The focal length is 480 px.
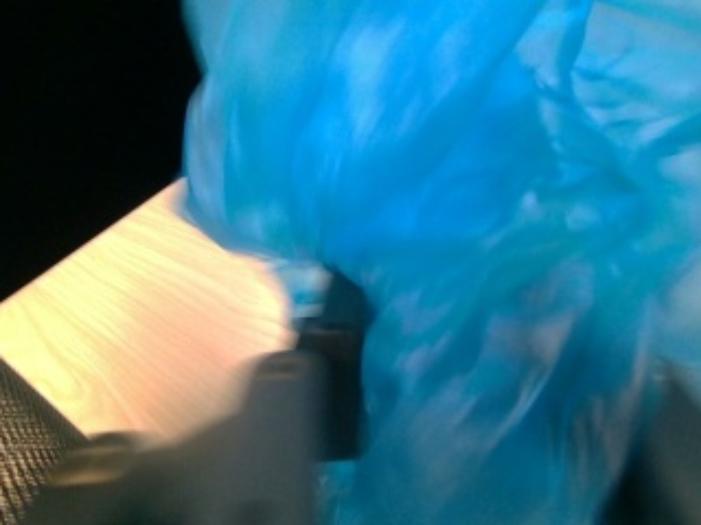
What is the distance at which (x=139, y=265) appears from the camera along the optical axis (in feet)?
1.55

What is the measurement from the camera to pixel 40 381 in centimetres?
38.5

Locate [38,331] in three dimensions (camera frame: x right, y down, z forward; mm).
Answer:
(-274, 61, 439)

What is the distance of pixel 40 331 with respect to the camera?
438mm

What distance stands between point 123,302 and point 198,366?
0.13 m

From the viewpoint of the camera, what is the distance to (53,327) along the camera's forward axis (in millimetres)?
436

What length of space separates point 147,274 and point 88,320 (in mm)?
62

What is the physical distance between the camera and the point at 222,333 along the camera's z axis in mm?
363

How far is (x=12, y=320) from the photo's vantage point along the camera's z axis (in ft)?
1.52

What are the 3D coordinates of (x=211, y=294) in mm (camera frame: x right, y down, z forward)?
(-114, 26, 403)

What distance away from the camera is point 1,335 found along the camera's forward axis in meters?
0.45

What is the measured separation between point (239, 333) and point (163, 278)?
127 millimetres

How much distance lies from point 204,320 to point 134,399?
0.241 feet

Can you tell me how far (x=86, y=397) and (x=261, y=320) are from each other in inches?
5.33

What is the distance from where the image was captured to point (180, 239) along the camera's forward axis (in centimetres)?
48.7

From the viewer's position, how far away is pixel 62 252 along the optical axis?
50.2 centimetres

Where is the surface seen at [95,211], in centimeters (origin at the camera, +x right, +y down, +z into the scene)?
(-25.4, -5.2, 49.6)
